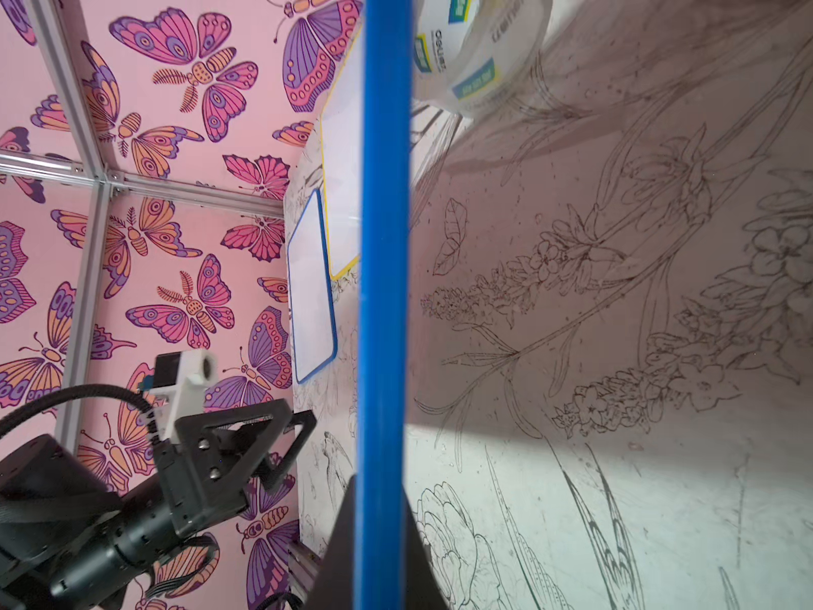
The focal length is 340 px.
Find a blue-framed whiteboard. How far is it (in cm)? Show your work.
Location: (308, 272)
Endpoints: (305, 207), (316, 371)
Size in the image = √((316 - 305)² + (371 - 207)²) = 164 px
Actual size ≈ 30.4 cm
Depth = focal length · actual size / size in the image = 340 · 30.4 / 164 = 63.0 cm
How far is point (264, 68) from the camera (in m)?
0.579
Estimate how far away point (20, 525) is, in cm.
23.0
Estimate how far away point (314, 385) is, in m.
0.611
